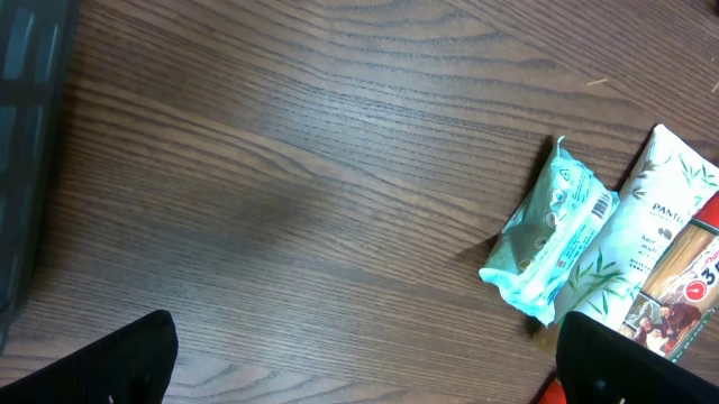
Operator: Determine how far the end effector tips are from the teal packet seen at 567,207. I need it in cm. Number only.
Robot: 22.7
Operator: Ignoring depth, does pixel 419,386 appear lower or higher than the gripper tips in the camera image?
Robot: Lower
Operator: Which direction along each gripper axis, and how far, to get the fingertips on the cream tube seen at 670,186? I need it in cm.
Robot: right 24.6, down 4.2, forward 19.3
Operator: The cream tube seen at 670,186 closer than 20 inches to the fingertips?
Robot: Yes
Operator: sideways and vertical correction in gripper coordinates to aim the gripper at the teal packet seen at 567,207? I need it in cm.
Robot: right 15.0, down 4.6
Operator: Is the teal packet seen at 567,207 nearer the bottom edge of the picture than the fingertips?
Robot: No
